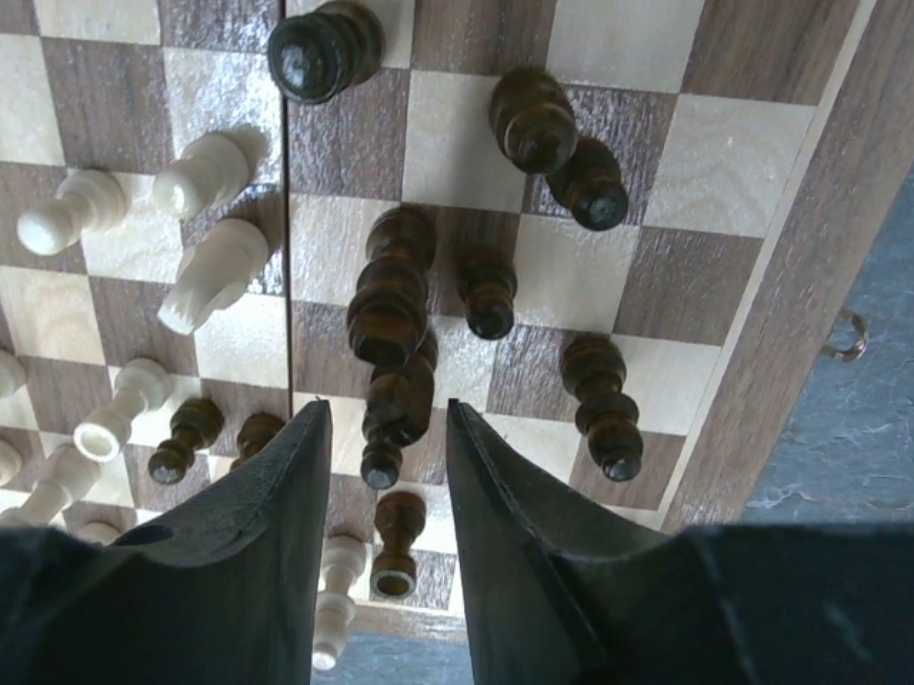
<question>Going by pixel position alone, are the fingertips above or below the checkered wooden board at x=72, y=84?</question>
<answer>Below.</answer>
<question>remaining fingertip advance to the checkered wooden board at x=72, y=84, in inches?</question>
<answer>2.4 inches.</answer>
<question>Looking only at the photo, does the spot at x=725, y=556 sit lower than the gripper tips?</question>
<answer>Yes.</answer>
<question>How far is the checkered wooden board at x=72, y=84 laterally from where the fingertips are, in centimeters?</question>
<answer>Left 7.6 centimeters.</answer>
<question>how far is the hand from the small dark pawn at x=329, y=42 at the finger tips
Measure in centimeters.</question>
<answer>8.4 centimeters.</answer>
